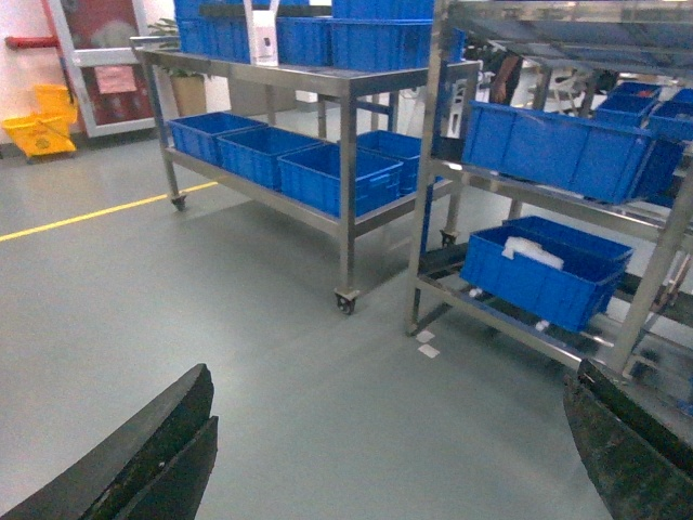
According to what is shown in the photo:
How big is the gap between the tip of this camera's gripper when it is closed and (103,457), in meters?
0.058

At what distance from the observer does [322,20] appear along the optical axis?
64.14 inches

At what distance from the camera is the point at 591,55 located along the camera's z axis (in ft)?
4.169

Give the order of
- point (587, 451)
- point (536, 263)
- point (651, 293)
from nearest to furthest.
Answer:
point (587, 451), point (651, 293), point (536, 263)

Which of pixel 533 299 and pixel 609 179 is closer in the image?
pixel 609 179

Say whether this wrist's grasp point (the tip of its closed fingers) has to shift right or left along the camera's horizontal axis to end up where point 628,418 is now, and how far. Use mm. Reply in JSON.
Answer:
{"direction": "right", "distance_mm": 42}

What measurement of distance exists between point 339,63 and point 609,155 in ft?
3.546

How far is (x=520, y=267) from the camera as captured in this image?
1.337 metres

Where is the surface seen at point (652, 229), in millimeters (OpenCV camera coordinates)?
(631, -91, 933)

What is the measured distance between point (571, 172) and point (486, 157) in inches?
9.26

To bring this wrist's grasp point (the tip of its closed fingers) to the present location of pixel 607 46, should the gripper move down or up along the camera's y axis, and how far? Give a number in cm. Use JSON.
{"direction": "up", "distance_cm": 59.3}

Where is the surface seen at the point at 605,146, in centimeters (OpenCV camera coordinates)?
(57.5, -28.9, 100.9)

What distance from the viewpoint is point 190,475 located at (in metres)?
0.089

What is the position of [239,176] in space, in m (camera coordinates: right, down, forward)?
(-0.533, -0.437, 2.005)

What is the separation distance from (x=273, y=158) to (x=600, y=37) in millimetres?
1190

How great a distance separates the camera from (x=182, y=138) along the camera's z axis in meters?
2.257

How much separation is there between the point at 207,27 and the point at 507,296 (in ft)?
5.702

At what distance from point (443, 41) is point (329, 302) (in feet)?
3.427

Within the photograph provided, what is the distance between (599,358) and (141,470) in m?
1.481

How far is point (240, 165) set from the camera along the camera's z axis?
1.969 m

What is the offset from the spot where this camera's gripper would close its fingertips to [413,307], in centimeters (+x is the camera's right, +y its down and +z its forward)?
(19.3, 10.5, 147.3)

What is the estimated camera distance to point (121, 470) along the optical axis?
0.224ft

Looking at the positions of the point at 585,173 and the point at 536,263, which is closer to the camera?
the point at 585,173

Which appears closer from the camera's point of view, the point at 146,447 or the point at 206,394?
the point at 146,447

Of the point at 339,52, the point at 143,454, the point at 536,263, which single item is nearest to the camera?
the point at 143,454

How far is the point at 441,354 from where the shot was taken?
155.9cm

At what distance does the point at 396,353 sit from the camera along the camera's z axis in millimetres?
1555
